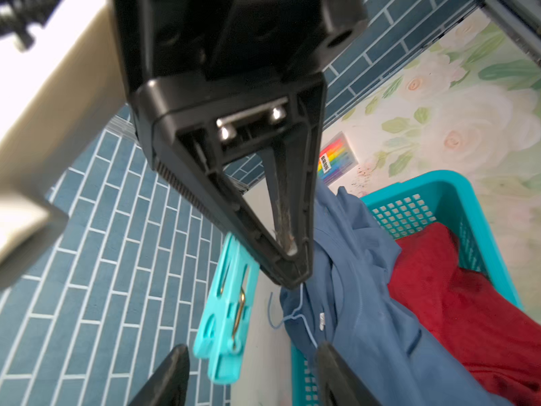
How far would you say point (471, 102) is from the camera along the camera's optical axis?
407mm

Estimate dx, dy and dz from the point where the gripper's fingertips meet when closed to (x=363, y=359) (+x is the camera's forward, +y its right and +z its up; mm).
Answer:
(132, 99, -88)

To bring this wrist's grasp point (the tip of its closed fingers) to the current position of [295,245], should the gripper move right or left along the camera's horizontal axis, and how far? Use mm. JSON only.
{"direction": "right", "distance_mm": 18}

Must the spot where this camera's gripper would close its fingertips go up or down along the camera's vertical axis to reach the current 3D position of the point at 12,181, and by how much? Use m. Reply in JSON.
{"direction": "up", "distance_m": 0.062}

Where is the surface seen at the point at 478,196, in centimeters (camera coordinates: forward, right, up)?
(35.0, 29.3, 0.7)

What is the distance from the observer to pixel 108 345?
0.42 metres

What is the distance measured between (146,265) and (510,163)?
2.302 ft

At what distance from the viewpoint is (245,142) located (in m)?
0.08

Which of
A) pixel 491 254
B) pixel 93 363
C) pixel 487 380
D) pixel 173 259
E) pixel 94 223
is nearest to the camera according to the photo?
pixel 487 380

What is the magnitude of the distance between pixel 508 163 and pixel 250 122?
423 millimetres

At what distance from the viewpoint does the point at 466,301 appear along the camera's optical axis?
23.1cm

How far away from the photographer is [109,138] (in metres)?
0.62

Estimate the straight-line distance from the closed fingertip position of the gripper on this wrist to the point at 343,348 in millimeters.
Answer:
188

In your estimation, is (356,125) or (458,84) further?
(356,125)

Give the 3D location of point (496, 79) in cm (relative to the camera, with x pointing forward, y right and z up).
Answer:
(39.4, 34.5, 17.6)

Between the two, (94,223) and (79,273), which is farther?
(94,223)

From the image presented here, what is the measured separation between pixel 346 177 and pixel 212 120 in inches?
19.93

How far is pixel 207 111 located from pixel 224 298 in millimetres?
61

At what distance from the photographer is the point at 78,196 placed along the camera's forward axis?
0.50 metres

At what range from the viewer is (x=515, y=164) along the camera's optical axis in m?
0.34

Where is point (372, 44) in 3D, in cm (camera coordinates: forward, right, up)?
(53.7, 21.9, 32.1)

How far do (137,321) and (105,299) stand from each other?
0.269 ft

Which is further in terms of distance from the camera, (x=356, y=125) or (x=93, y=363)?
(x=356, y=125)

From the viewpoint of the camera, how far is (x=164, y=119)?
5.9 centimetres

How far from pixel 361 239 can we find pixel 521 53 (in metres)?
0.36

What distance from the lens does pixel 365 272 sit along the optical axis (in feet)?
0.83

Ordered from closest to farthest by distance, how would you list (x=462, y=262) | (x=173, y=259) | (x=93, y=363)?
1. (x=462, y=262)
2. (x=93, y=363)
3. (x=173, y=259)
